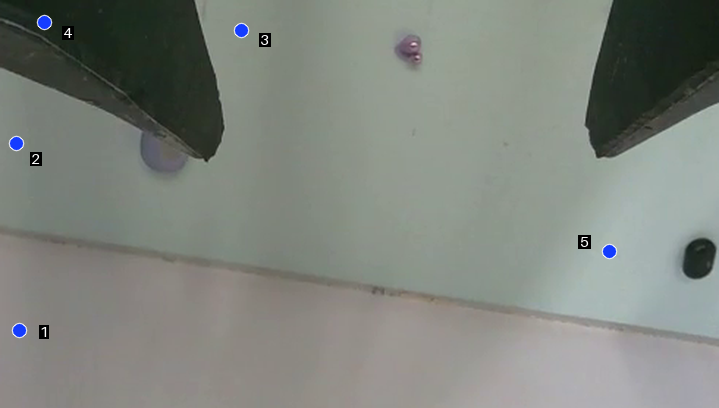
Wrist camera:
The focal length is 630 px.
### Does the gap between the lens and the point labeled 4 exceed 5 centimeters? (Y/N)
Y

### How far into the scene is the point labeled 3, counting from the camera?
Approx. 59.8 centimeters

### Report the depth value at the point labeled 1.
Approx. 66.5 centimeters

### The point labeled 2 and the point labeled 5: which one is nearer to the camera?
The point labeled 2

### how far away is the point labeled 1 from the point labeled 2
Approx. 19.2 centimeters

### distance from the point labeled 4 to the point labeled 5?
Approx. 81.5 centimeters

